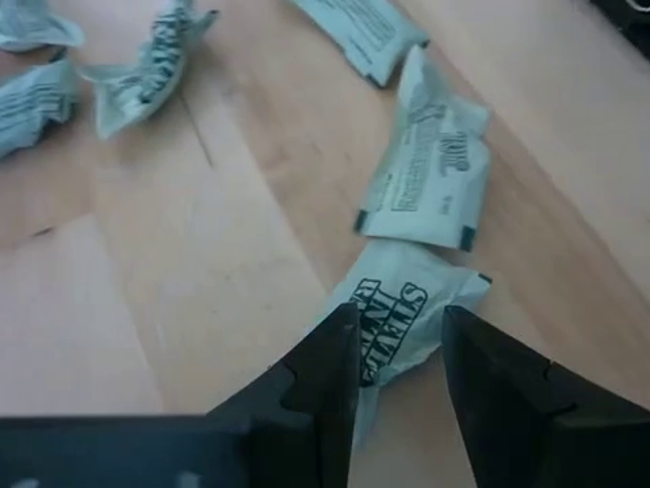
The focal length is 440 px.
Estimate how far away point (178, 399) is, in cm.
10.0
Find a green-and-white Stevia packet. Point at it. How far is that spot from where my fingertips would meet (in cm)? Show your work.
Where the fingertips would meet: pixel (402, 325), depth ≈ 11.0 cm
Green-and-white Stevia packet: pixel (401, 283), depth ≈ 11.0 cm
Forward = object depth − fingertip depth = 11.0 − 11.0 = 0.0 cm
Right of the fingertips ≈ 0.0 cm
Down from the fingertips ≈ -1.0 cm
Total distance = √(forward² + right² + down²) = √(0.0² + 0.0² + (-1.0)²) = 1.0 cm
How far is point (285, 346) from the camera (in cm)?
10.6
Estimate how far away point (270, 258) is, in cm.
11.4
